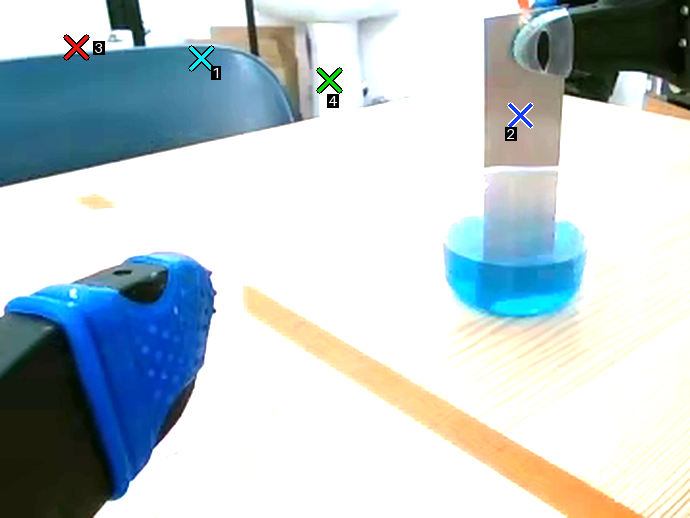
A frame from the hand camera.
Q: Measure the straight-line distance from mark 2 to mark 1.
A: I'd say 497 mm.
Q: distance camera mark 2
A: Somewhere near 360 mm.
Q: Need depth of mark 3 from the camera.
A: 2364 mm, roughly.
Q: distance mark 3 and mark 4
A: roughly 803 mm
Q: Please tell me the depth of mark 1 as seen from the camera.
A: Around 785 mm.
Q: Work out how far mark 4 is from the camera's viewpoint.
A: It's about 2691 mm away.
